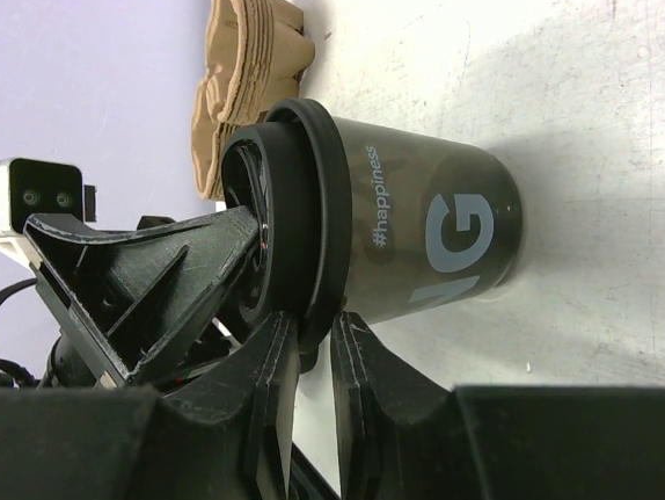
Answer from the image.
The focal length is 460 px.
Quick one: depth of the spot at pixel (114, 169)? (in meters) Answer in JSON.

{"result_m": 0.671}

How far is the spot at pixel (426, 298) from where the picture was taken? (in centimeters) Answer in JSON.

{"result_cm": 16.7}

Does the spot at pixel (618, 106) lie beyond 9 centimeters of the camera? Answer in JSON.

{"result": true}

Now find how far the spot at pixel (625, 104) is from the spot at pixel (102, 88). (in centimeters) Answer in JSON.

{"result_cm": 69.4}

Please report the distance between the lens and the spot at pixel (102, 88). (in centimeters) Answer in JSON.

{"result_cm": 65.5}

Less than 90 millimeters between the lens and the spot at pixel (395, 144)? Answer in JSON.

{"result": false}

